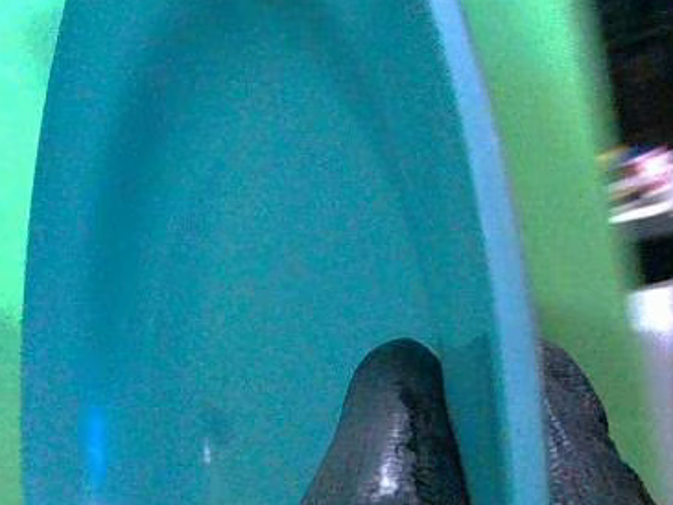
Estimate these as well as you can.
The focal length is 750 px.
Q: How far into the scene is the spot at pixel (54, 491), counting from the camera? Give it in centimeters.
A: approximately 20.4 cm
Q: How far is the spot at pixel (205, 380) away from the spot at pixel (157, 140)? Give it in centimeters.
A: approximately 5.6 cm
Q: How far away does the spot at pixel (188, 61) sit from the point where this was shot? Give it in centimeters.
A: approximately 15.5 cm
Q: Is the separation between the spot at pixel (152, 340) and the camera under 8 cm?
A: no
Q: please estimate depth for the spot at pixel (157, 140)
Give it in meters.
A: approximately 0.177 m
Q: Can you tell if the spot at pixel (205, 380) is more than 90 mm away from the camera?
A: yes
